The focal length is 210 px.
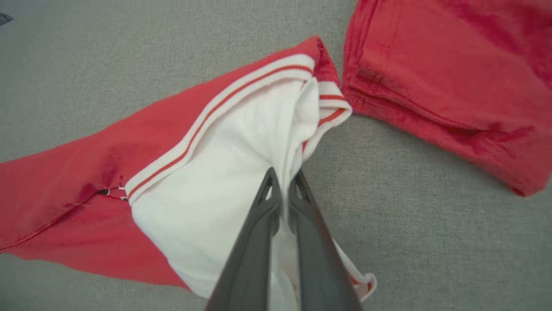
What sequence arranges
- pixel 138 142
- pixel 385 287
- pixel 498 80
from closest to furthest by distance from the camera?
pixel 498 80 → pixel 385 287 → pixel 138 142

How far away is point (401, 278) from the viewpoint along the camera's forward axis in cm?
14.5

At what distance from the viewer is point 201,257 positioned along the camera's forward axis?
0.371 ft

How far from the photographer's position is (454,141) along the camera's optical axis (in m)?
0.130

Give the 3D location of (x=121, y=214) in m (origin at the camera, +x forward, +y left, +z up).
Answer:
(0.192, 0.142, -0.055)

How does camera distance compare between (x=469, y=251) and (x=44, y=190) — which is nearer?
(x=469, y=251)

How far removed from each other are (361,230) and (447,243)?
0.186ft

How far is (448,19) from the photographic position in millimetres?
136

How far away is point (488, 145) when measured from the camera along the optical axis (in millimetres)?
125

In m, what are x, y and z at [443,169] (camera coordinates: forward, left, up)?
(0.150, -0.120, -0.010)

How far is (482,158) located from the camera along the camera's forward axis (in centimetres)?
12.6

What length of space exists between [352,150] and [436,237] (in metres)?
0.082

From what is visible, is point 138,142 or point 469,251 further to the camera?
point 138,142

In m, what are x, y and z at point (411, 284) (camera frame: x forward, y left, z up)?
(0.143, -0.093, -0.089)

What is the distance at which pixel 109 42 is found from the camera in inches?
10.28

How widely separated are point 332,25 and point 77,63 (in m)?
0.322

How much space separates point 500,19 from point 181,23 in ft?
0.923

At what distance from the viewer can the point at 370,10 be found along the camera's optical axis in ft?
0.472

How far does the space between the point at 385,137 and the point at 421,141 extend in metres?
0.025

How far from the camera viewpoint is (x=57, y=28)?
1.023 feet

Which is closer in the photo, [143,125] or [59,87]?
[143,125]

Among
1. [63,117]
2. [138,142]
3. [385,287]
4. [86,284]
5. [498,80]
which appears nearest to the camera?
[498,80]

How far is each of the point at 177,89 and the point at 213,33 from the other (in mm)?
71
